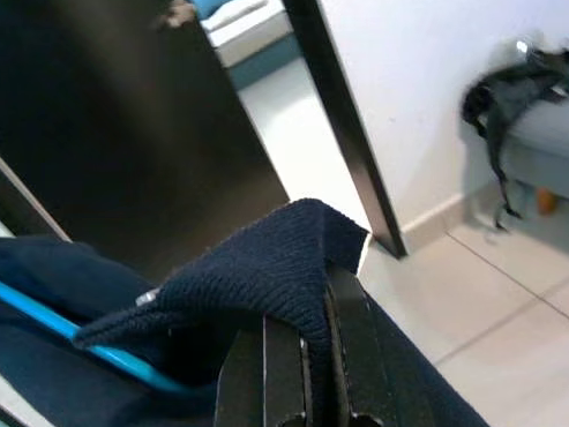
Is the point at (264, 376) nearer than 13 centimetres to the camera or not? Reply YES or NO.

YES.

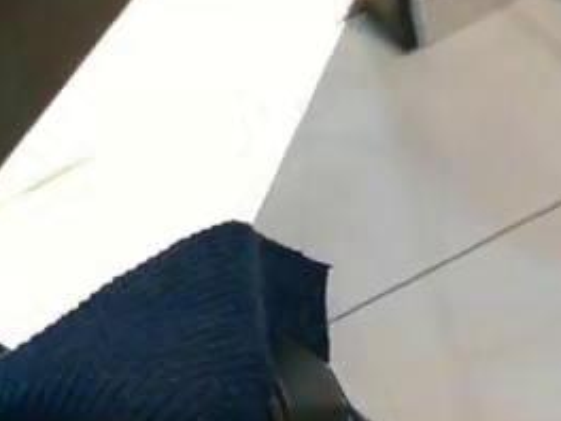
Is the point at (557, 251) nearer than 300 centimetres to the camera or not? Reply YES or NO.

YES.

